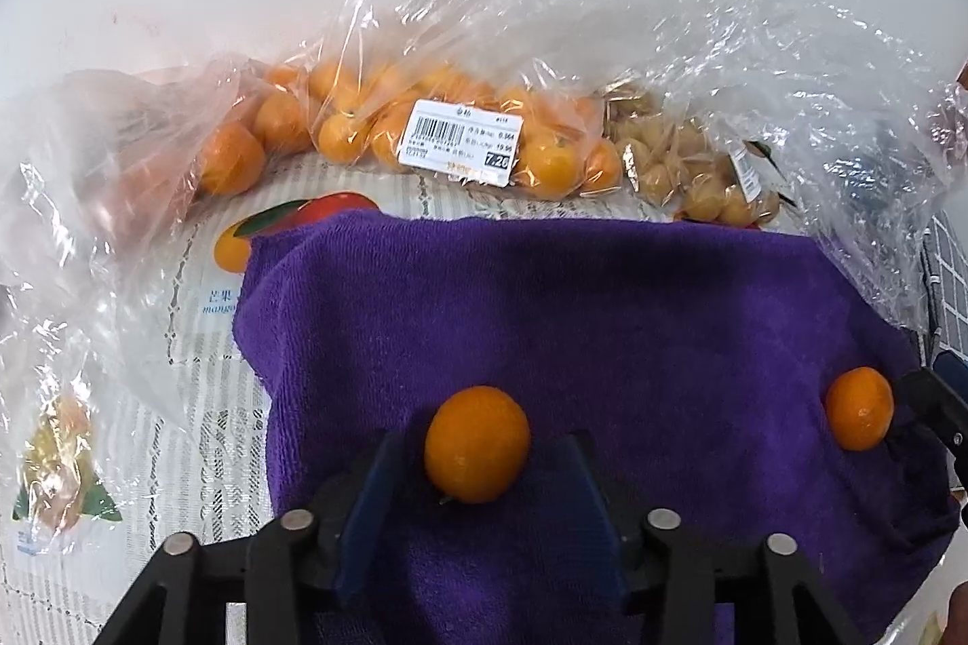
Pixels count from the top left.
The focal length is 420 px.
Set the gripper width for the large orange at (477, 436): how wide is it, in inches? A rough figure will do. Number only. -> 1
